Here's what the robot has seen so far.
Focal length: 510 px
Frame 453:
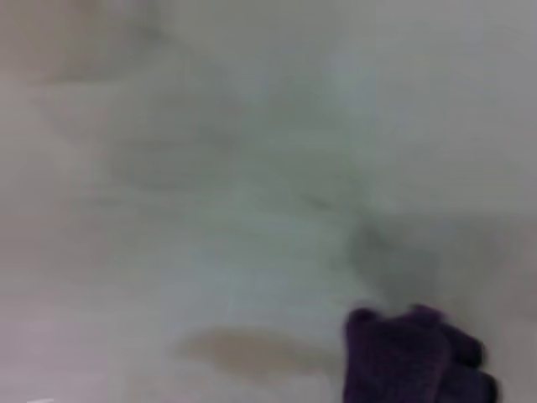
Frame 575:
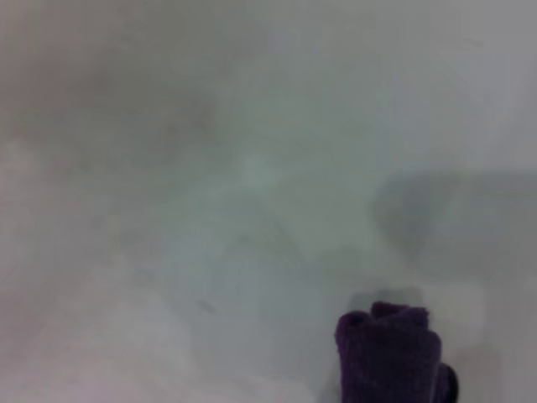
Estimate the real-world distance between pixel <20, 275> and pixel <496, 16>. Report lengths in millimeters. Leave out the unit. 281
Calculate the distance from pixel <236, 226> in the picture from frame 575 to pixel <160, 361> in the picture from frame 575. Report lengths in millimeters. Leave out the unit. 70
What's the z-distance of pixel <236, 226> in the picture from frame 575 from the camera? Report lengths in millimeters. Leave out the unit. 245
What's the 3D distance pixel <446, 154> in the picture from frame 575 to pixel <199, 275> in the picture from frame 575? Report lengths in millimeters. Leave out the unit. 138
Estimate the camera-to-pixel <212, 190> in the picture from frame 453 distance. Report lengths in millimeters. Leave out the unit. 231
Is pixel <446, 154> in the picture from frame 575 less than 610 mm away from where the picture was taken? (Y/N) Y
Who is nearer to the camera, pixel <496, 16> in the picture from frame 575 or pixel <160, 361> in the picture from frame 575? pixel <160, 361> in the picture from frame 575
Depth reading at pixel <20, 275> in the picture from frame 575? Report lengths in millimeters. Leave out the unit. 232
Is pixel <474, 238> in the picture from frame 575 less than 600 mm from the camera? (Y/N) Y
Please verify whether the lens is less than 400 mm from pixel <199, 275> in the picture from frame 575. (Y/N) Y
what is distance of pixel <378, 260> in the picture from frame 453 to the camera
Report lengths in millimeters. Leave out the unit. 238
